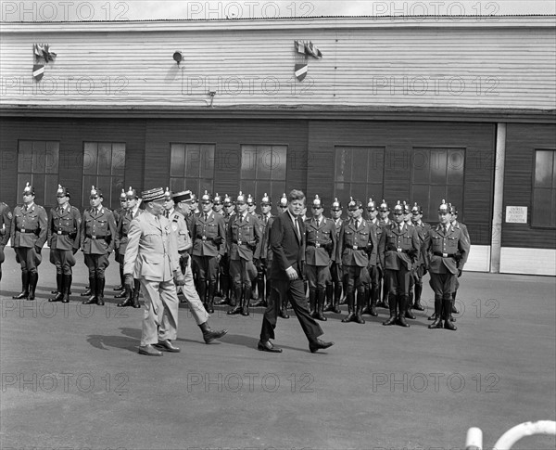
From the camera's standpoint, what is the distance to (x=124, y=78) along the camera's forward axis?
25.3 metres

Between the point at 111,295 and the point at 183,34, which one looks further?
the point at 183,34

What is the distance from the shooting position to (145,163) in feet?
79.9

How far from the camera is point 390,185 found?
875 inches

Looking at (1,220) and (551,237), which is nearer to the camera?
(1,220)

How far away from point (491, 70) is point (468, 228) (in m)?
4.93

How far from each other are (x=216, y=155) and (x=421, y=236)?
1181cm

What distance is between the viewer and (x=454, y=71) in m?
22.6

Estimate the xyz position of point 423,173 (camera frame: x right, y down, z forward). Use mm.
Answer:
(4440, -1550, 22188)

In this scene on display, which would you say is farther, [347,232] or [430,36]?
[430,36]

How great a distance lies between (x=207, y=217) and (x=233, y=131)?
1059 cm

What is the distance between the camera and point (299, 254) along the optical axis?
959cm

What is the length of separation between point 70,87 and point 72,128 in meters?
1.71

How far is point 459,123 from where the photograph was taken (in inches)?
865

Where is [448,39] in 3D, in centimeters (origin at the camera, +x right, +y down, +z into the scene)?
(527, -575, 2262)

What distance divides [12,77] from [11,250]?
6.65 m

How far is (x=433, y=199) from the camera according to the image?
22.0 meters

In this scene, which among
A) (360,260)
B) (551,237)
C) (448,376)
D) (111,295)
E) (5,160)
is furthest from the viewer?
(5,160)

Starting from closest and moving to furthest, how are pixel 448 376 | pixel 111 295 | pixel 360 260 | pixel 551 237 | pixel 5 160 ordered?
pixel 448 376 → pixel 360 260 → pixel 111 295 → pixel 551 237 → pixel 5 160

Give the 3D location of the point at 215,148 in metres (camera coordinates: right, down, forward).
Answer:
(-2.04, -2.47, 23.73)

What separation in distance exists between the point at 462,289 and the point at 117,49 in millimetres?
15012

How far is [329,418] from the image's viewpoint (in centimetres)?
613

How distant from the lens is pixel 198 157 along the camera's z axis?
23.9 m
